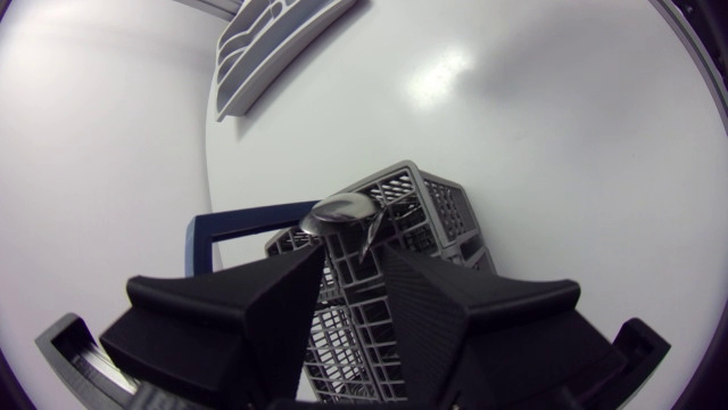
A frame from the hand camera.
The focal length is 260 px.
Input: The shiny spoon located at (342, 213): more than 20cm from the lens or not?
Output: No.
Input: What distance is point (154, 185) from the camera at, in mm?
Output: 478mm.
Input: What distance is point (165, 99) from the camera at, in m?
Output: 0.587m.
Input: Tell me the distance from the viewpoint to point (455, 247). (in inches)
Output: 4.6in.
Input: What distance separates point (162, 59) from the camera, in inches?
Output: 24.2in.
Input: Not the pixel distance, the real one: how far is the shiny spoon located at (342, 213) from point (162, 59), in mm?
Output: 920mm.
